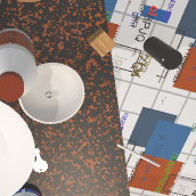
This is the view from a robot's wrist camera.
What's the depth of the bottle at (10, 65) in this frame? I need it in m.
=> About 0.367 meters.
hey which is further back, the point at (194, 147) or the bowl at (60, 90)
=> The point at (194, 147).
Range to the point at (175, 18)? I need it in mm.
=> About 518 millimeters.
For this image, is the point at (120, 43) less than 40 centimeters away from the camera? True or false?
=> False.
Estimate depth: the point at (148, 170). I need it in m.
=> About 0.617 meters.
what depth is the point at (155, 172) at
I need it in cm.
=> About 62.1 centimeters.
